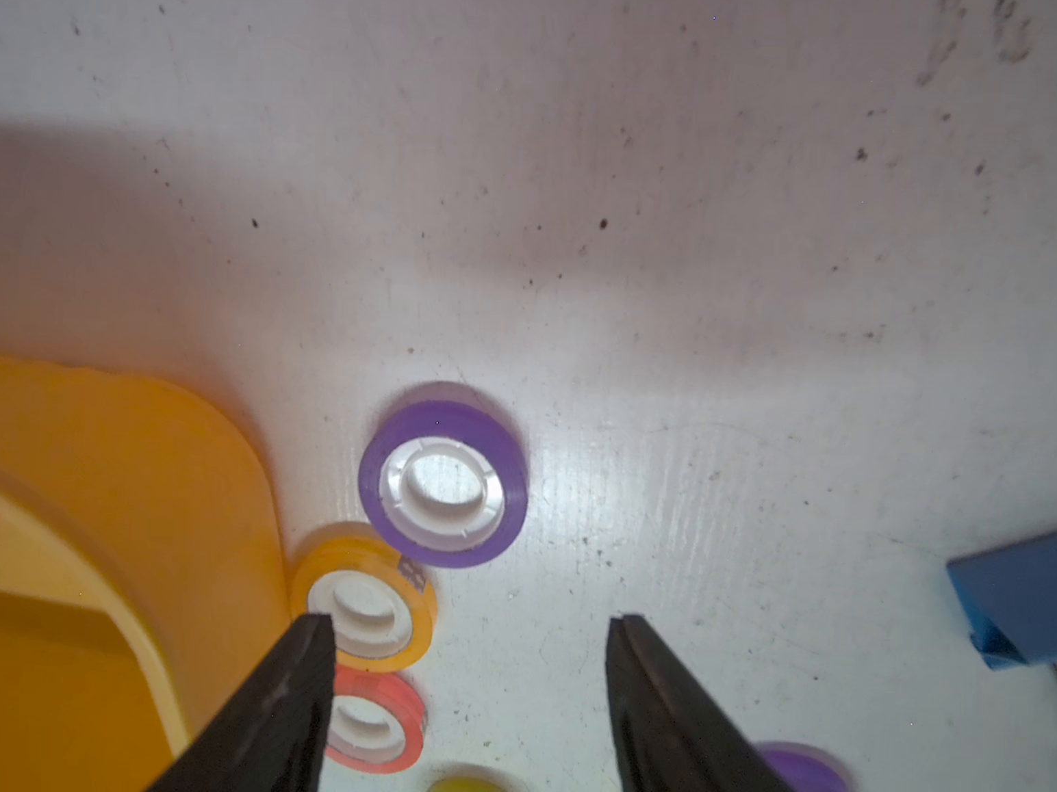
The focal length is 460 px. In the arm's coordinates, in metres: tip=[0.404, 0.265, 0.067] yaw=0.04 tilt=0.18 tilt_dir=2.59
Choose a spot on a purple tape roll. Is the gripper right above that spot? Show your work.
Purple tape roll: pixel (439, 533)
Spot straight below the gripper: (512, 499)
Error right in the image ≈ -0.024 m
Error up in the image ≈ -0.017 m
Image right, in the arm's axes = (cos(yaw), sin(yaw)) = (cos(0.04), sin(0.04)) = (0.999, 0.040)
Image up, in the arm's axes = (-sin(yaw), cos(yaw)) = (-0.040, 0.999)
Move = error right × image right + error up × image up = -0.024 × (0.999, 0.040) + (-0.017) × (-0.040, 0.999) = (-0.023, -0.018) m
Target = tip + move = (0.404, 0.265) + (-0.023, -0.018) = (0.381, 0.247) m
Distance to move = √((-0.023)² + (-0.018)²) = 0.029 m
Lined up (within 0.02 m)? 0.029 ≥ 0.02, so no
